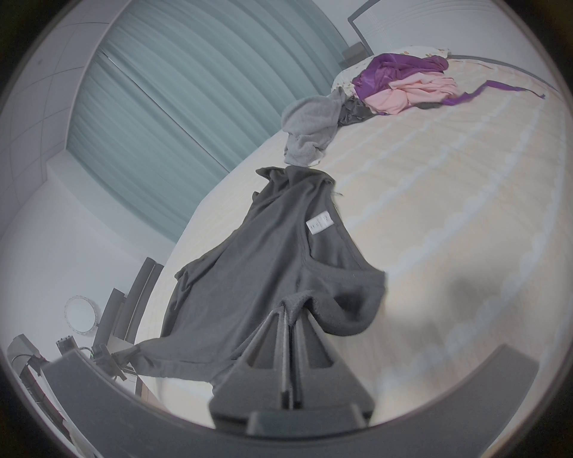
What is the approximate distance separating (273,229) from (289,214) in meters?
0.036

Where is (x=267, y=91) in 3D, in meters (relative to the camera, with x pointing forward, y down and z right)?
(1.063, -1.204, -0.161)

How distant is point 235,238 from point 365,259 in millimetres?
248

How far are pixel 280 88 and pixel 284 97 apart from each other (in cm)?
8.7

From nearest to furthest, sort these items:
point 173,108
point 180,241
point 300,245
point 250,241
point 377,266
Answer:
point 377,266, point 300,245, point 250,241, point 180,241, point 173,108

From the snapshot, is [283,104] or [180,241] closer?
[180,241]

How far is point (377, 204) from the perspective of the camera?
6.61 inches

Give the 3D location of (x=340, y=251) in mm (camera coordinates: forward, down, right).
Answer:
(163, 24, 60)

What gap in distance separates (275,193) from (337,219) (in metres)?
0.169

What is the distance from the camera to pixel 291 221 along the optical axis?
0.783ft

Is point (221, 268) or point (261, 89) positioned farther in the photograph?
point (261, 89)

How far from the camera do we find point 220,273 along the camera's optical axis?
0.969 ft

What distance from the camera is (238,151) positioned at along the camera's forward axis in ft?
4.681

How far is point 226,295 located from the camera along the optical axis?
0.240 m

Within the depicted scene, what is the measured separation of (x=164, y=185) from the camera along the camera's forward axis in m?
1.571

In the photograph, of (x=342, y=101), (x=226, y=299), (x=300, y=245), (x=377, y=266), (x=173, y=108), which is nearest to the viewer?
(x=377, y=266)

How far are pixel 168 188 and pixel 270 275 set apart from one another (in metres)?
2.103

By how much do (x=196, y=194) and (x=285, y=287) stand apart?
6.420 feet

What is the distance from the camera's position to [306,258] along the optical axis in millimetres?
173

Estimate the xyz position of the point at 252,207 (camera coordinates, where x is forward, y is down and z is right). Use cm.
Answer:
(33.2, -4.8, -7.4)

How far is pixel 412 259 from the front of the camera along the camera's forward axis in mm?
111

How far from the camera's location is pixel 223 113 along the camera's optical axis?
1160mm

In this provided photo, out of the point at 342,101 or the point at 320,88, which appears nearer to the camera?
the point at 342,101
